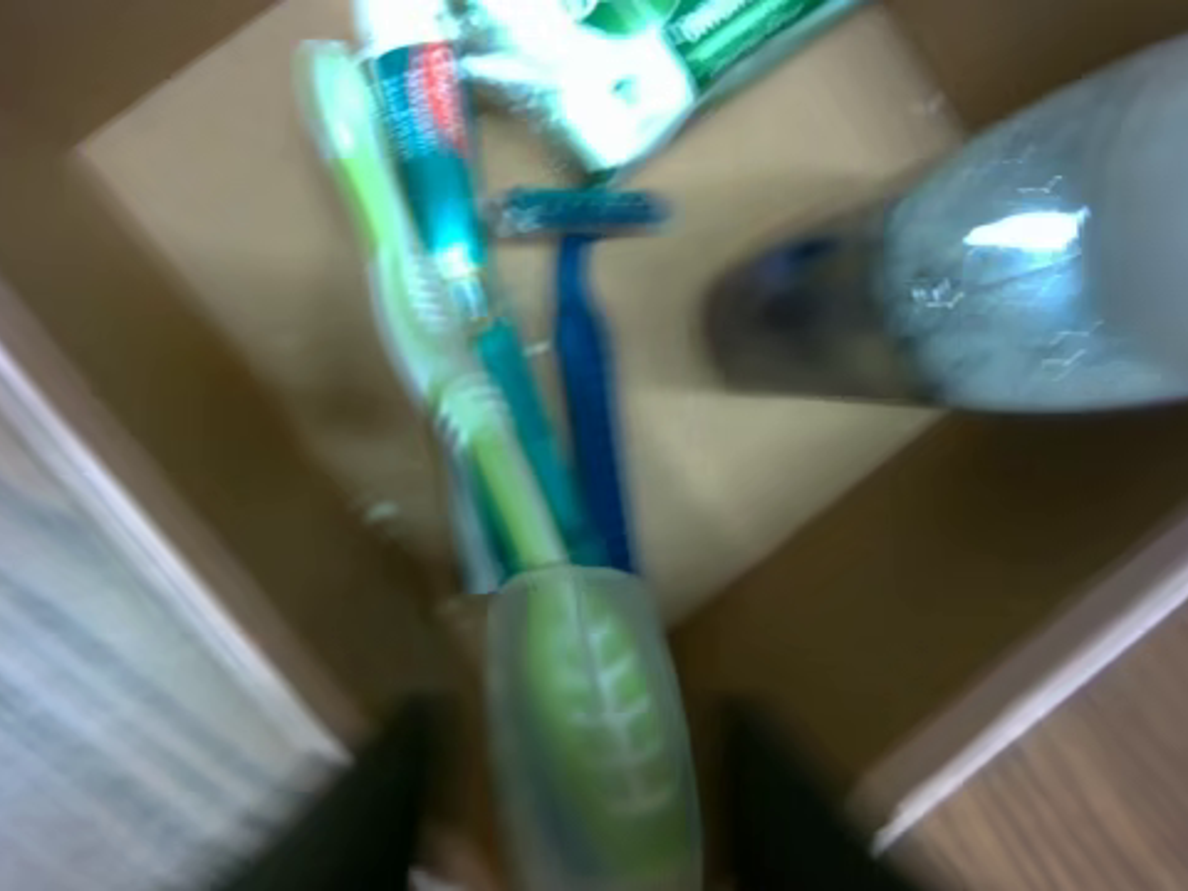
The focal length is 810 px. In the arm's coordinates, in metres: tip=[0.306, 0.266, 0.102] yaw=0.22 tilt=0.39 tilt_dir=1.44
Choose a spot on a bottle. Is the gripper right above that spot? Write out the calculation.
Bottle: at (1107, 268)
Where the gripper would land: (557, 737)
Gap right in the picture ≈ 0.074 m
Gap up in the picture ≈ 0.058 m
Picture right, in the arm's axes = (cos(yaw), sin(yaw)) = (cos(0.22), sin(0.22)) = (0.976, 0.218)
Picture up, in the arm's axes = (-sin(yaw), cos(yaw)) = (-0.218, 0.976)
Move = gap right · picture right + gap up · picture up = 0.074 · (0.976, 0.218) + 0.058 · (-0.218, 0.976) = (0.060, 0.073) m
New position = tip + move = (0.306, 0.266) + (0.060, 0.073) = (0.366, 0.339) m
Distance to move = √(0.060² + 0.073²) = 0.094 m
Lined up (within 0.02 m)? 0.094 ≥ 0.02, so no
